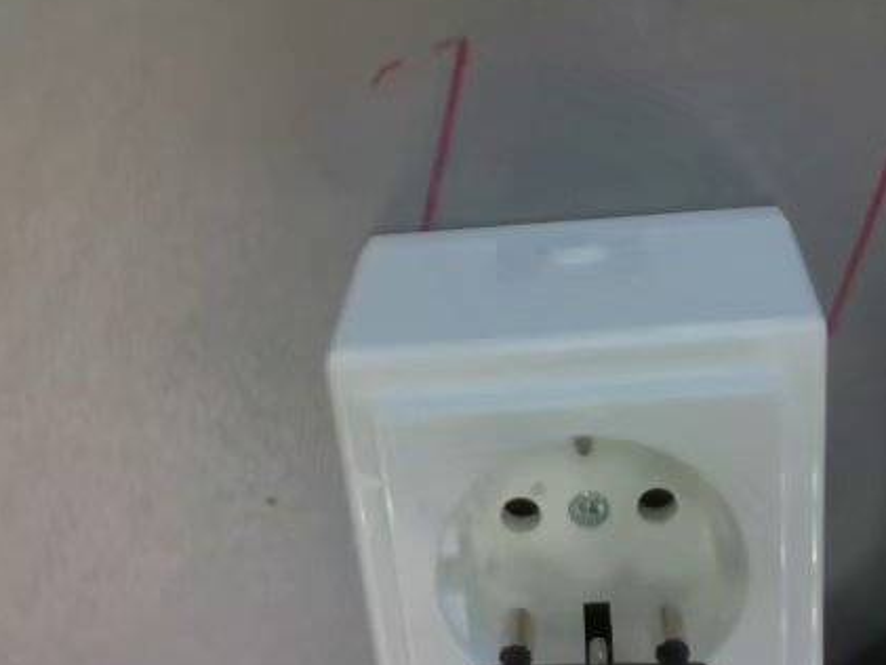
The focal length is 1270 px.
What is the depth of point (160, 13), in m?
0.18
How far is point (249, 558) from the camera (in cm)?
22.0
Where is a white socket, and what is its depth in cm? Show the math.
Pixel: (602, 367)
Opposite edges: (351, 492), (821, 464)
Size in the image = √((821 − 351)² + (492 − 464)²) = 471 px
True size ≈ 5.8 cm
Depth = focal length × true size / size in the image = 1270 × 5.8 / 471 = 15.6 cm
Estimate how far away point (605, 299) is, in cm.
16.2
